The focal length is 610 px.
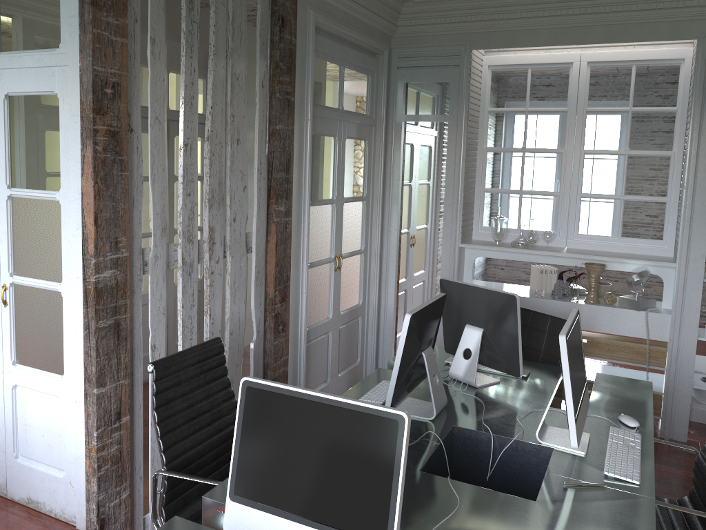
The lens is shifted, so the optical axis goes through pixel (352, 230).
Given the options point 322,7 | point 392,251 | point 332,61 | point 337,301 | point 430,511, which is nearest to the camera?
point 430,511

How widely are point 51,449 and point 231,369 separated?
3.07 ft

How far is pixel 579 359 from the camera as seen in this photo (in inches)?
96.5

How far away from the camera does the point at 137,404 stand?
2.69 m

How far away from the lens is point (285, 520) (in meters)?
1.56

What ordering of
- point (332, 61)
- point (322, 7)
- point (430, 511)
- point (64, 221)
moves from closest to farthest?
point (430, 511), point (64, 221), point (322, 7), point (332, 61)

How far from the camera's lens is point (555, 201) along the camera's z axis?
4712 mm

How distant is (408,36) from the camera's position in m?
4.72

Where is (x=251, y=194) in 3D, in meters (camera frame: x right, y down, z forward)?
(-0.96, -0.34, 5.77)

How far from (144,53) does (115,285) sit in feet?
8.74

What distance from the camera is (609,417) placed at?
267cm

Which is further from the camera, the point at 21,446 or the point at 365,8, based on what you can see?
the point at 365,8

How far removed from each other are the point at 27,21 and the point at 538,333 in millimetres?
3234

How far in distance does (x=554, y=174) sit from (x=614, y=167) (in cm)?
43

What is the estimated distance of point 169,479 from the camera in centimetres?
227

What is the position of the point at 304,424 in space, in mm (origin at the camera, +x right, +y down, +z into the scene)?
(-124, 493, 1558)

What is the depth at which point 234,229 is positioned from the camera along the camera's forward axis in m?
3.23

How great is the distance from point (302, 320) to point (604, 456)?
202 centimetres

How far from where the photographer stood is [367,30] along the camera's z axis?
173 inches

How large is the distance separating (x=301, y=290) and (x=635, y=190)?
8.40 feet

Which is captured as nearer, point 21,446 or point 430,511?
point 430,511

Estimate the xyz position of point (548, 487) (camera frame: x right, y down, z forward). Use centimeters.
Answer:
(66, 87, 207)

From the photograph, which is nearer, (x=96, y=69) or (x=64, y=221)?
(x=96, y=69)
